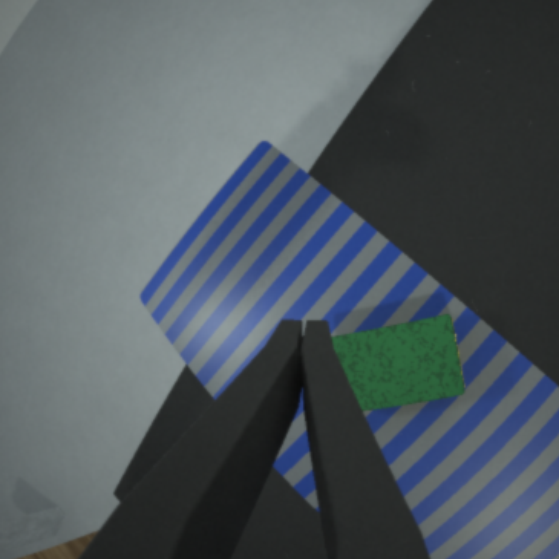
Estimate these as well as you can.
### Is the spot at pixel column 545, row 235 less than 0.5 m from where the fingers end? Return a boolean.
true

### What's the depth to the spot at pixel column 250, row 181?
0.450 m

### How should the TCP move, along its own three axes, to reach the sponge at column 402, row 363?
0.059 m right, 0.117 m down, 0.191 m forward

### The spot at pixel column 398, row 184 — depth?
0.400 m

### Looking at the gripper, is the spot at pixel column 398, row 184 off to its left or its right?
right

### gripper to the spot at pixel column 250, row 181: go left or go right?
left

